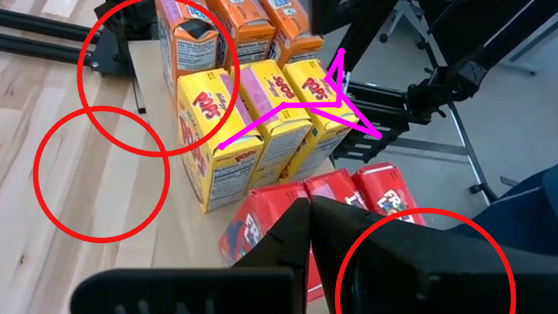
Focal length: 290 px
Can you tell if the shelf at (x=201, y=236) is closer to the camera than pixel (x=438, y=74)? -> Yes
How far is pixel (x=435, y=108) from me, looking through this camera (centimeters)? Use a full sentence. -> The camera sees pixel (x=435, y=108) at a depth of 64.1 centimeters.
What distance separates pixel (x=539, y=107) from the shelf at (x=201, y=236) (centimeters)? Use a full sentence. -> The Euclidean distance from pixel (x=539, y=107) to the shelf at (x=201, y=236) measures 341.0 centimeters.
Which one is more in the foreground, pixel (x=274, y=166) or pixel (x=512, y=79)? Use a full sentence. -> In the depth comparison of pixel (x=274, y=166) and pixel (x=512, y=79), the closer one is pixel (x=274, y=166).
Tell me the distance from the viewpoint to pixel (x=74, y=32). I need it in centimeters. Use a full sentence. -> Measured from the camera, pixel (x=74, y=32) is 50.4 centimeters away.
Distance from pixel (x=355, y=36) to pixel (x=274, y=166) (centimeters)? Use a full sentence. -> The Euclidean distance from pixel (x=274, y=166) to pixel (x=355, y=36) measures 30.7 centimeters.
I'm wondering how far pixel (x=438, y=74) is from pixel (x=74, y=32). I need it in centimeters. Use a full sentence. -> The distance of pixel (x=74, y=32) from pixel (x=438, y=74) is about 69.6 centimeters.
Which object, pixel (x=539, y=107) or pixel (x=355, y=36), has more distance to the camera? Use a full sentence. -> Of pixel (x=539, y=107) and pixel (x=355, y=36), the more remote from the camera is pixel (x=539, y=107).
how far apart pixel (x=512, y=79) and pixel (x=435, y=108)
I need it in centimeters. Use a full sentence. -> The segment joining pixel (x=512, y=79) and pixel (x=435, y=108) has a length of 288.0 centimeters.
